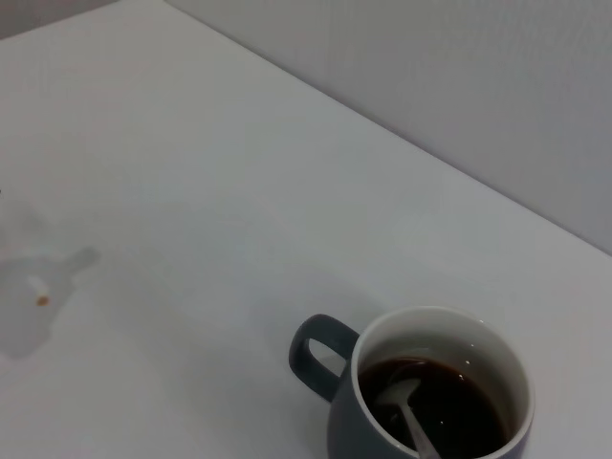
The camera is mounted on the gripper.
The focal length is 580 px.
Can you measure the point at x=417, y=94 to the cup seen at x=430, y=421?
I'd say 27.1 centimetres.

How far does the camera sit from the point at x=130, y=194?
About 44.1 centimetres from the camera.

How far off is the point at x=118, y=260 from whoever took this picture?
Close to 39.6 centimetres.

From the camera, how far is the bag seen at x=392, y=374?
I can't spot any bag.

